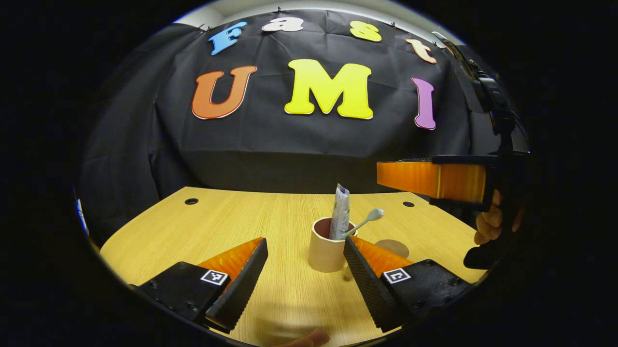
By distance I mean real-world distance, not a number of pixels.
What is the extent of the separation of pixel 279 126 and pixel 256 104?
0.446 ft

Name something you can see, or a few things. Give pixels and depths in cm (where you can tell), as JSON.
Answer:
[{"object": "toothpaste", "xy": [340, 218]}, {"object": "cup", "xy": [327, 250], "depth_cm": 20.2}, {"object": "coaster", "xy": [392, 247], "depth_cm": 27.9}, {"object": "toothbrush", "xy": [363, 222]}, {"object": "desk", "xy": [231, 216], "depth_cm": 36.7}]

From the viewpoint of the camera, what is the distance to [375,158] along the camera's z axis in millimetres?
541

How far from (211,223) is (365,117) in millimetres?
619

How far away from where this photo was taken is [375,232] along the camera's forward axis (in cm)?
34.6

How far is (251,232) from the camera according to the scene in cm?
31.9

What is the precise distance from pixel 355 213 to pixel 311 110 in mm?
416

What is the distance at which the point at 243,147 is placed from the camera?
0.505 metres

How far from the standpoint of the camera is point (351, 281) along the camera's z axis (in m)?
0.197

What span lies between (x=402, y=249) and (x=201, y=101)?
87.1 cm

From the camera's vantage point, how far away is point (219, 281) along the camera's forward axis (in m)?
0.057

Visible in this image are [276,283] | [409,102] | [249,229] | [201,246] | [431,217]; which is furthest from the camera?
[409,102]

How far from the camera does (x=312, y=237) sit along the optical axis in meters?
0.222

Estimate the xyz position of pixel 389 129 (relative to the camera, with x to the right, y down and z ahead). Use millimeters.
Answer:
(316, -210, 507)

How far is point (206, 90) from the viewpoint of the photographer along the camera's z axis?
0.443m

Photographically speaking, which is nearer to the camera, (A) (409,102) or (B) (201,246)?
(B) (201,246)

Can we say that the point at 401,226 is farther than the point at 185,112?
No

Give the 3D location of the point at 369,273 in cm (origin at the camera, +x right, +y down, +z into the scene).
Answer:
(4.0, 7.0, 7.6)
